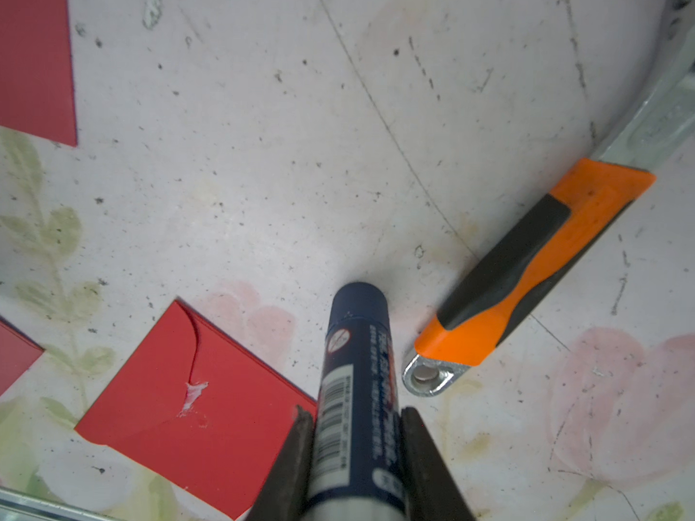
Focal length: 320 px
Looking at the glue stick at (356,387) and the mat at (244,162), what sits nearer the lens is the glue stick.
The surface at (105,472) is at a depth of 8.1 inches.
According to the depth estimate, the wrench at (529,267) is 4.7 inches from the camera.
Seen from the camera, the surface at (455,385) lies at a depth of 6.4 inches.
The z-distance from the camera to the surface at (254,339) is 6.2 inches.
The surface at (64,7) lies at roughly 4.1 inches from the camera.
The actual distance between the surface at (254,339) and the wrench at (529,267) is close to 4.8 inches.
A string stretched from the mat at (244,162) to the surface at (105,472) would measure 8.2 inches.
